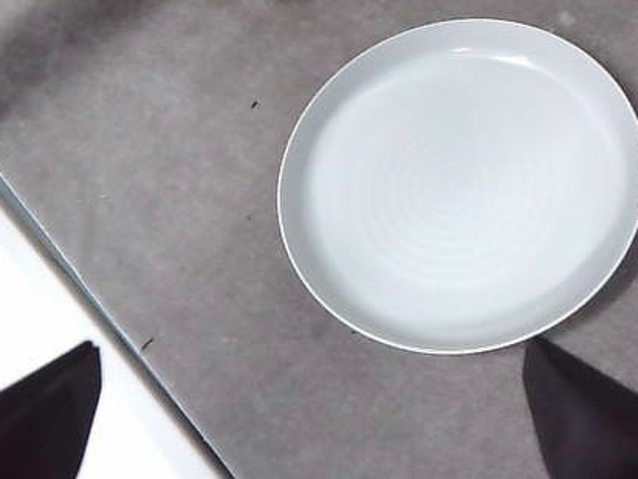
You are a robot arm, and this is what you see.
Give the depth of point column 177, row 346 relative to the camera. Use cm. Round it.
About 40 cm.

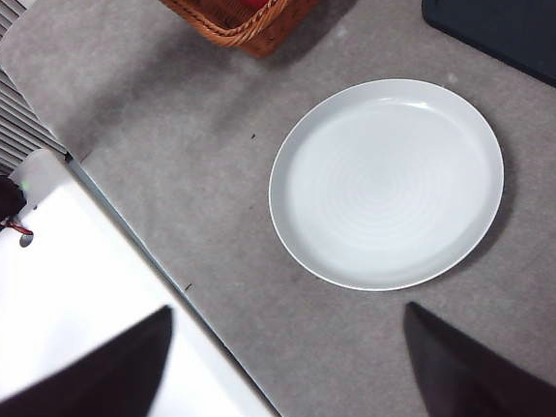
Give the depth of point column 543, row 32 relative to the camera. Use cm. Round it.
About 36 cm.

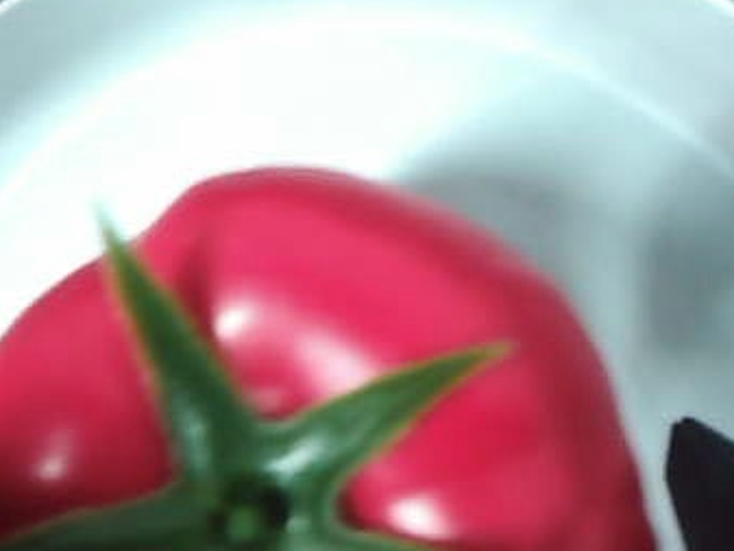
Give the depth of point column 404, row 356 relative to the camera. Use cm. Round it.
About 9 cm.

